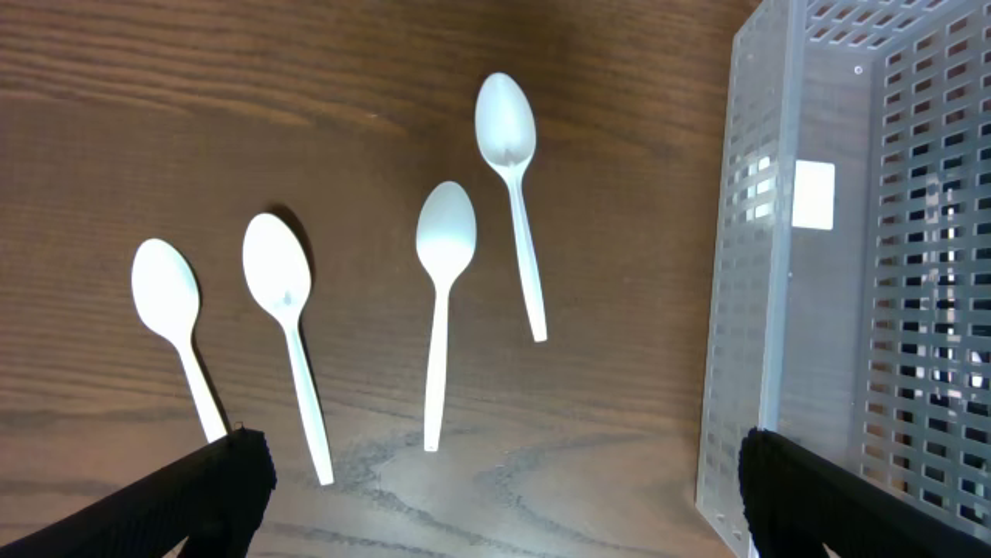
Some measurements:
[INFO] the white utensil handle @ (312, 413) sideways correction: left: 5 in
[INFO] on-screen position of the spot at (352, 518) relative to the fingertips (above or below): below
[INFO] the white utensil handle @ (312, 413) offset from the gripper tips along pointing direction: 7 in
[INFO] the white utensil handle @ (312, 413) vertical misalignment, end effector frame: down: 5 in
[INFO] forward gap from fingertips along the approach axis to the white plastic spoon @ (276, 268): 8 in
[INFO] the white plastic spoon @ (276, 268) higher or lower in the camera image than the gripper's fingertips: higher
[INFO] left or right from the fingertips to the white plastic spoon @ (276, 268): left
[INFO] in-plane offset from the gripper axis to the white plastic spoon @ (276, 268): left: 5 in, down: 2 in
